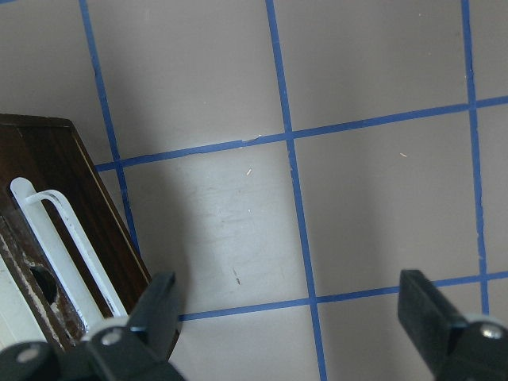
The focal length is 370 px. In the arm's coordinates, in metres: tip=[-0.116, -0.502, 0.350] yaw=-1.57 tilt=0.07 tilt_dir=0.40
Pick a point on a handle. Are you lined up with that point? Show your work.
Handle: pixel (28, 200)
Spot straight below the gripper: (282, 181)
Gap right in the image ≈ -0.240 m
Gap up in the image ≈ 0.003 m
Image right, in the arm's axes = (cos(yaw), sin(yaw)) = (cos(-1.57), sin(-1.57)) = (0.001, -1.000)
Image up, in the arm's axes = (-sin(yaw), cos(yaw)) = (1.000, 0.001)
Move = gap right × image right + gap up × image up = -0.240 × (0.001, -1.000) + 0.003 × (1.000, 0.001) = (0.003, 0.240) m
Target = tip + move = (-0.116, -0.502) + (0.003, 0.240) = (-0.113, -0.262) m
Distance to move = √(0.003² + 0.240²) = 0.240 m
Lined up (within 0.02 m)? 0.240 ≥ 0.02, so no
